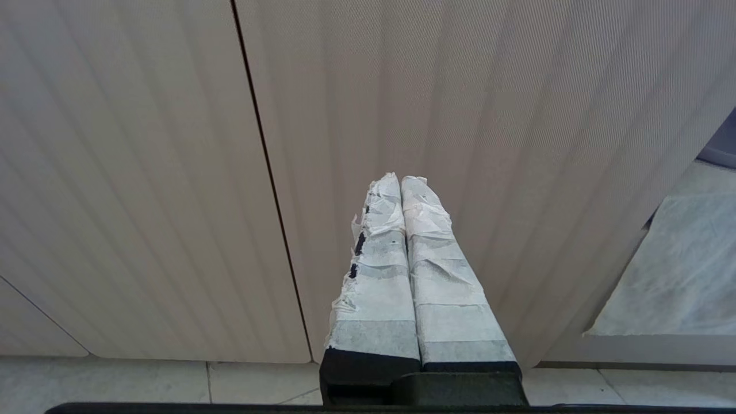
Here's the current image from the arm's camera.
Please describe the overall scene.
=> A gripper with two fingers wrapped in worn, whitish tape points towards large beige panels with a ribbed surface, separated by narrow dark gaps. Pale tiles run along the bottom of the view. A pale, sheet-like item is visible at the right, with a bluish-grey object partly in view above it.
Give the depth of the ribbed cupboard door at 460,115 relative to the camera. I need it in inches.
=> 12.8
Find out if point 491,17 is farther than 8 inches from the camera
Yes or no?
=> Yes
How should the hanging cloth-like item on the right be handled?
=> Pinch an edge and lift gently.
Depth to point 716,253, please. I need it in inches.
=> 18.4
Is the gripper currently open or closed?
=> The gripper appears to be closed, or very nearly so.
